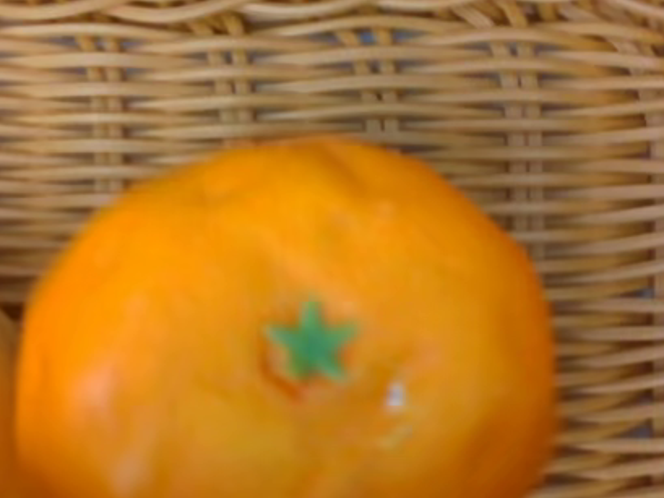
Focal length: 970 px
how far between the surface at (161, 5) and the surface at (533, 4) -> Roughly 72 millimeters in a straight line.
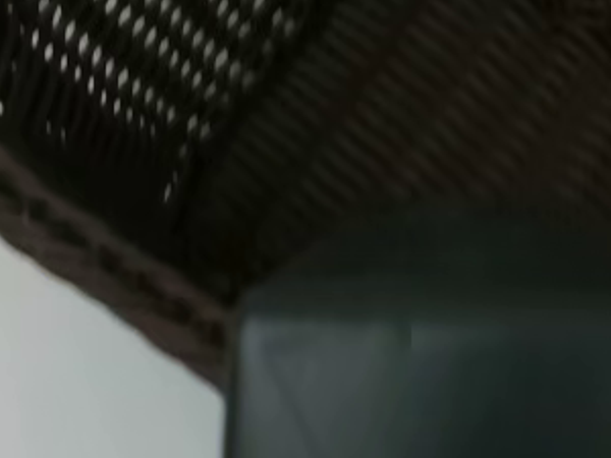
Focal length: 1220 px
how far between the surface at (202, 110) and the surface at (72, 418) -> Roughly 102 millimeters in a straight line.
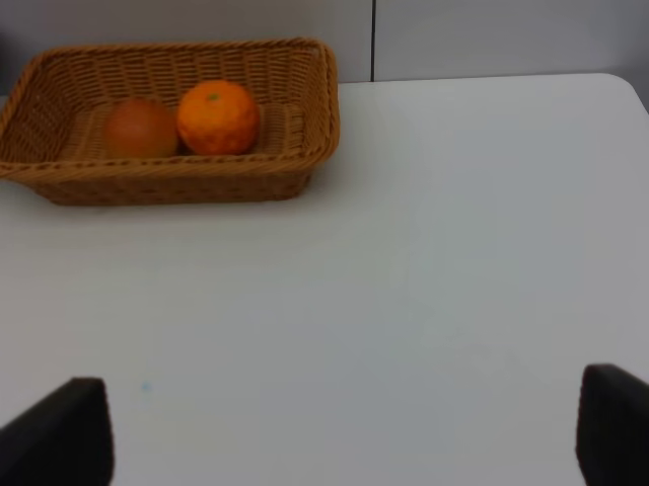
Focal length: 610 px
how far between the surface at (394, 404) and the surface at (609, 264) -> Roughly 212 millimeters in a straight line.
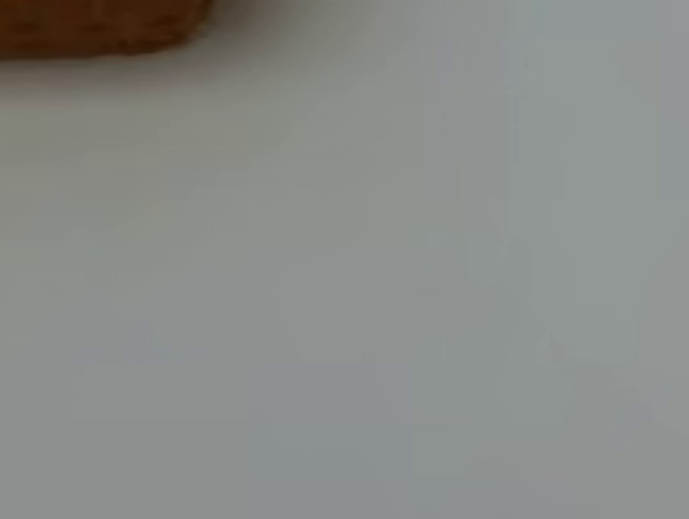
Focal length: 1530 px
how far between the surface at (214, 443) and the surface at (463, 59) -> Roughly 179 millimeters in a straight line.
